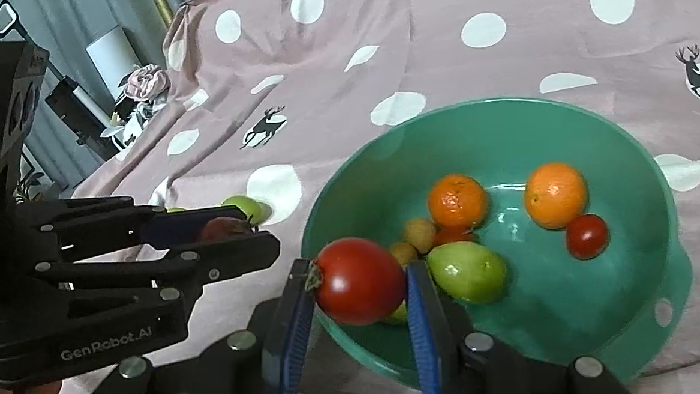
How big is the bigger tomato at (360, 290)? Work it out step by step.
True size ≈ 2.7 cm
Endpoints: (360, 238), (360, 325)
Size in the image = 325 - 238 = 87 px
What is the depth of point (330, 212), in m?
0.233
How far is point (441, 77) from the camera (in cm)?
45.5
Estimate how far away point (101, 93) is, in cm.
139.7
